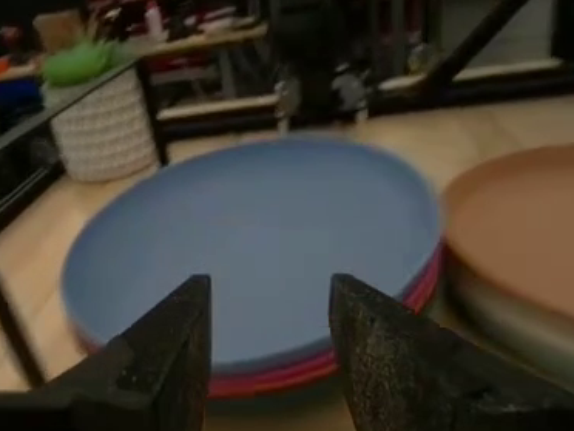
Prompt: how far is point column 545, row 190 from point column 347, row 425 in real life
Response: 22 centimetres.

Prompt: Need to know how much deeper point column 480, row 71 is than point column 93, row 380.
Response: 69 centimetres.

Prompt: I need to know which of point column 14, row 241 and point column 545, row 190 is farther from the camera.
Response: Point column 14, row 241.

